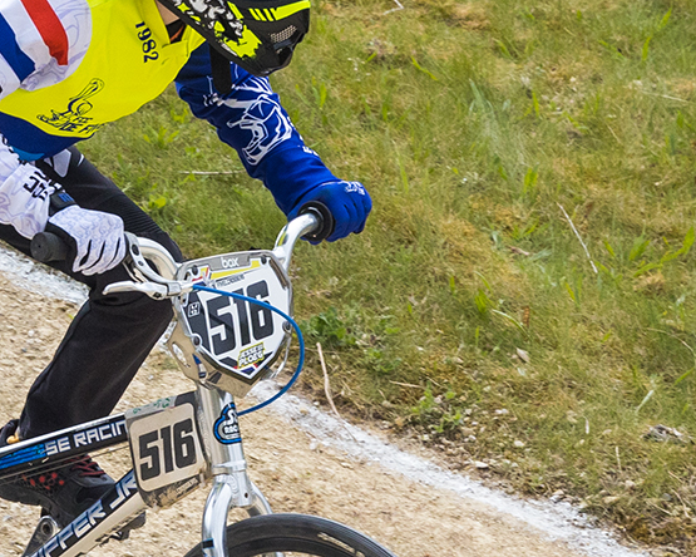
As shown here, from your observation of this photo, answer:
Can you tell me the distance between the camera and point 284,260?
6.30m

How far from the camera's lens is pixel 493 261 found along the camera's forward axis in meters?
13.0

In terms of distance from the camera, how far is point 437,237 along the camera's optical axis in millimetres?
13102

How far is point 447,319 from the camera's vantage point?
493 inches

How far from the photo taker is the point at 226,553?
6273 mm

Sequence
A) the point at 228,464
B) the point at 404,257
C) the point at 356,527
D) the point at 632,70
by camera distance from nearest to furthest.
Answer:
the point at 228,464, the point at 356,527, the point at 404,257, the point at 632,70

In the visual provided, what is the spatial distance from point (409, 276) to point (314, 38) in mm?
3080

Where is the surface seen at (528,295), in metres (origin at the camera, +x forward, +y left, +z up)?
(12.66, -0.78, -0.07)

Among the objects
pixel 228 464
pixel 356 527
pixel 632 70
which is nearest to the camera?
pixel 228 464

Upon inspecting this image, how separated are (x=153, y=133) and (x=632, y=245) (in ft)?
7.82

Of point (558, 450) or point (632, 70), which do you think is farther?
point (632, 70)

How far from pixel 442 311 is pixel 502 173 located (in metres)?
1.62

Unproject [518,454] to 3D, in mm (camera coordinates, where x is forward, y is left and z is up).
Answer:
(11523, -672, -695)

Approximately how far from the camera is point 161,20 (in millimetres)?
6609

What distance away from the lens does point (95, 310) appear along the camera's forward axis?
7.35m

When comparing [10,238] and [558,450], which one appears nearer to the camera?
[10,238]

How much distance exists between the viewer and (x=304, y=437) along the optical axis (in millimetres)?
11633

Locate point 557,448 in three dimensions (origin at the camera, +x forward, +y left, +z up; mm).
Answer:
(11519, -825, -670)

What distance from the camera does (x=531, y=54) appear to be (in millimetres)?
15924

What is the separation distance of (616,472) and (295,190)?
4374 millimetres

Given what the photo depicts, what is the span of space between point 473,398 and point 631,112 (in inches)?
134

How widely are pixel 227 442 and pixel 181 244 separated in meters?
6.46

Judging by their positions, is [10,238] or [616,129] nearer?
[10,238]
